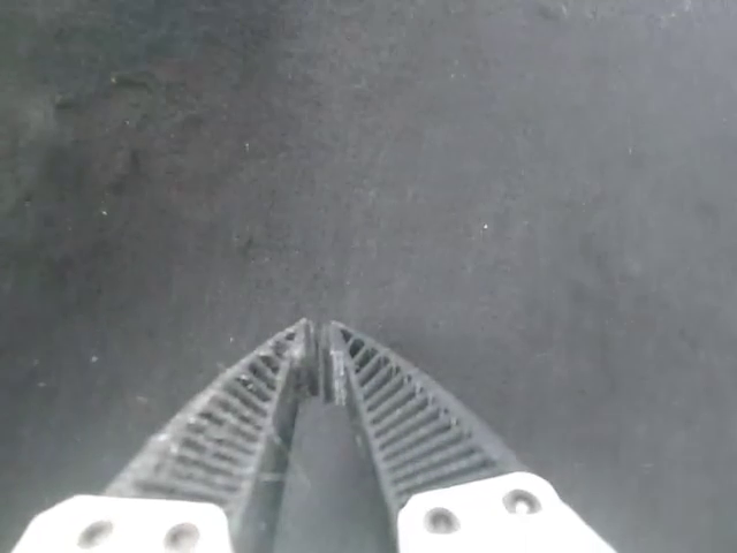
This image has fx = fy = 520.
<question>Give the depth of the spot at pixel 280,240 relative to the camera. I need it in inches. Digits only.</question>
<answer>6.9</answer>
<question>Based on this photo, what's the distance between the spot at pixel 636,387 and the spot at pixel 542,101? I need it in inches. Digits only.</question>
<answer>4.5</answer>
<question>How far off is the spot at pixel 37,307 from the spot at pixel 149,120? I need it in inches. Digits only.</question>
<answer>2.8</answer>
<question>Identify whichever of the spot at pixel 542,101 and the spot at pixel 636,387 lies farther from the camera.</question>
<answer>spot at pixel 542,101</answer>
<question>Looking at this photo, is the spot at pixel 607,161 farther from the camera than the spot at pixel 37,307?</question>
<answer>yes</answer>
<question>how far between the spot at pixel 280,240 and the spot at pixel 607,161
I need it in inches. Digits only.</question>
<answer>5.1</answer>
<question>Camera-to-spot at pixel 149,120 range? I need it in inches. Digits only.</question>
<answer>7.1</answer>
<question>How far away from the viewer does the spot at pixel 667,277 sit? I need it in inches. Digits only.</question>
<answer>7.5</answer>
